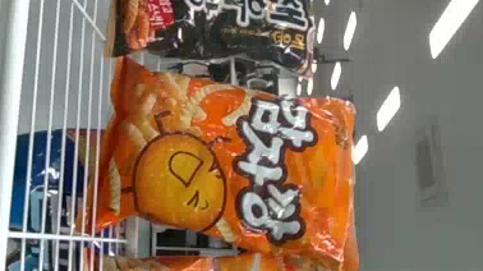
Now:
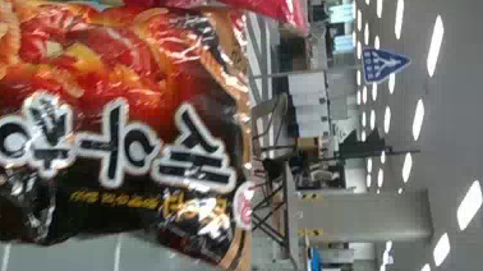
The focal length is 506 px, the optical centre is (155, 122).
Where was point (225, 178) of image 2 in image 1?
[303, 23]
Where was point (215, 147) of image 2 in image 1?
[298, 5]
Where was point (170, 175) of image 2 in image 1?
[276, 19]
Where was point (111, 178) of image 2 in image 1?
[243, 21]
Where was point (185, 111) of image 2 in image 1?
out of view
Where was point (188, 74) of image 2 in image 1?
out of view
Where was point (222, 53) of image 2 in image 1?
out of view
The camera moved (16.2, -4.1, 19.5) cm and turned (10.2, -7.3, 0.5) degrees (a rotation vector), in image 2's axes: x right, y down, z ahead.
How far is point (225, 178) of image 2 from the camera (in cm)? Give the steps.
Match in image 1: (303, 23)
Lens distortion: small
Corrected for the turn = (303, 23) rotated by (-10.2, 7.3, -0.5) degrees = (372, 110)
Parallax in x = 372 - 225 = 147 px
Pixels from centre = 372 - 155 = 217 px
Depth = (focal length * move right - pixels from centre * move ahead) / parallax = (506 * 16.2 - 217 * 19.5) / 147 = (8197.2 - 4231.5) / 147 = 3965.7 / 147 = 27.0 cm
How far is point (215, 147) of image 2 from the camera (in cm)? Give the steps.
Match in image 1: (298, 5)
Lens distortion: small
Corrected for the turn = (298, 5) rotated by (-10.2, 7.3, -0.5) degrees = (365, 93)
Parallax in x = 365 - 215 = 150 px
Pixels from centre = 365 - 155 = 210 px
Depth = (focal length * move right - pixels from centre * move ahead) / parallax = (506 * 16.2 - 210 * 19.5) / 150 = (8197.2 - 4095) / 150 = 4102.2 / 150 = 27.3 cm
